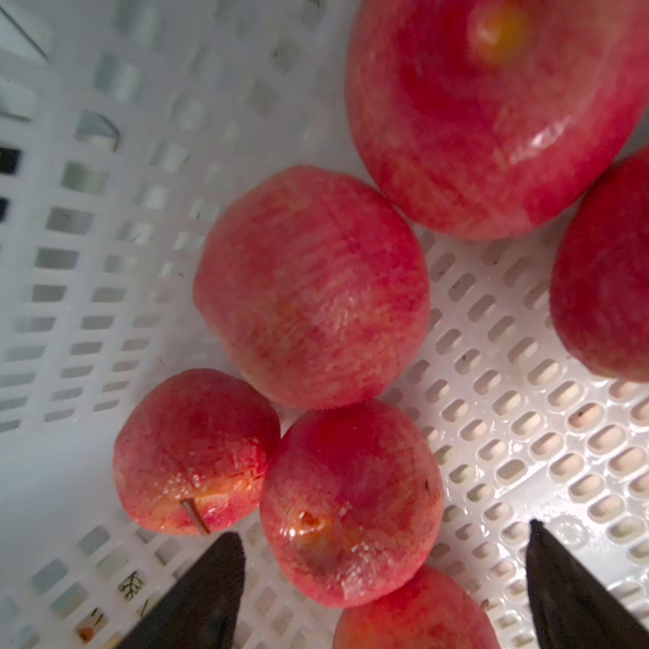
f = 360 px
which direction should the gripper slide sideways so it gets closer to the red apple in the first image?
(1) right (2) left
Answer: 1
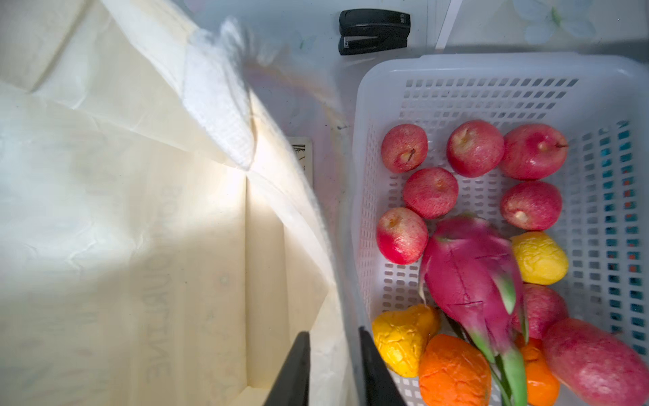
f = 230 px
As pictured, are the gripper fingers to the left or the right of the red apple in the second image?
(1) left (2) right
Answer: 1
